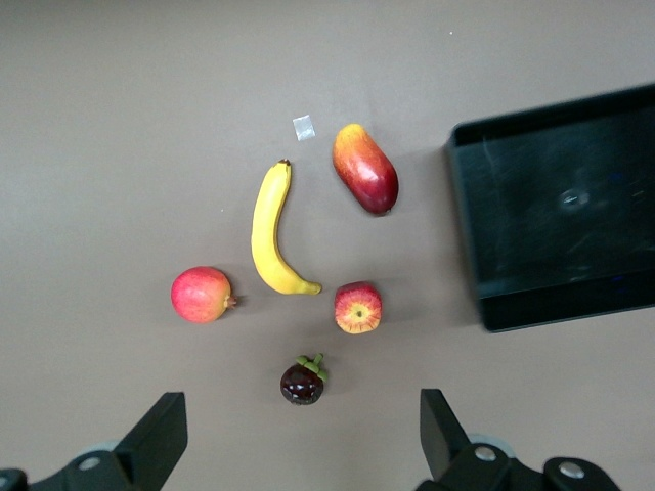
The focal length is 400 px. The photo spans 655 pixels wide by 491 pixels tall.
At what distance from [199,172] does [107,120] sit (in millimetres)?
144

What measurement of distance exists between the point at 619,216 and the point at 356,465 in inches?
20.59

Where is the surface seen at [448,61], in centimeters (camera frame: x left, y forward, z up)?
(-15.6, 52.1, 24.9)

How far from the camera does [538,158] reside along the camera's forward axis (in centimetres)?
51.8

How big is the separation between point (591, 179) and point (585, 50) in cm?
16.8

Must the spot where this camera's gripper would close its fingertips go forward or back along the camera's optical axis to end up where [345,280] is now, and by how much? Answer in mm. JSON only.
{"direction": "forward", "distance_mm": 407}

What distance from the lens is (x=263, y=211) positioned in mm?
530

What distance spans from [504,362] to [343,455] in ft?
0.930

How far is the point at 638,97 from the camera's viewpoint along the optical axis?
1.596 feet

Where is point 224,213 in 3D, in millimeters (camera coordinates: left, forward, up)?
(151, 563, 52)

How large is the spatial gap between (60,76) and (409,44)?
1.563ft

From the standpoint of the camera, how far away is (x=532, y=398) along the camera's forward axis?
587 millimetres

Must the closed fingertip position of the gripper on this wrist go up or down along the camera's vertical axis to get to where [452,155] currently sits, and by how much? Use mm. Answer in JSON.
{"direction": "up", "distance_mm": 182}

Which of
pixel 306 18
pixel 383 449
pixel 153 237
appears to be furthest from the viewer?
pixel 383 449

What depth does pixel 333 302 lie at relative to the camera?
577 millimetres

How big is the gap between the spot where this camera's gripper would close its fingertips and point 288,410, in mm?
481

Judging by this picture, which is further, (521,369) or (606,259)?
(521,369)

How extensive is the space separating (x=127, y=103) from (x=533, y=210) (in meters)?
0.573

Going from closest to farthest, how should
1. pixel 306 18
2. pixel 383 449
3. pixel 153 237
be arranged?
pixel 306 18 → pixel 153 237 → pixel 383 449

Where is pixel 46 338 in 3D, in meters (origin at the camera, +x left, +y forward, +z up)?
(0.434, 0.600, -0.135)

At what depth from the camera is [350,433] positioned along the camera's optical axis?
0.607 metres

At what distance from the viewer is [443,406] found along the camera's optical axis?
13.3 centimetres

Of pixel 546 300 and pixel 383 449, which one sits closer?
pixel 546 300

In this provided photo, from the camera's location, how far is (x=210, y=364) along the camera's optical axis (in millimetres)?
598

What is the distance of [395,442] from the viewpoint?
0.606 meters

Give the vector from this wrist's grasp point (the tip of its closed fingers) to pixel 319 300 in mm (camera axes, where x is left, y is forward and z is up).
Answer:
(6, 413, -11)
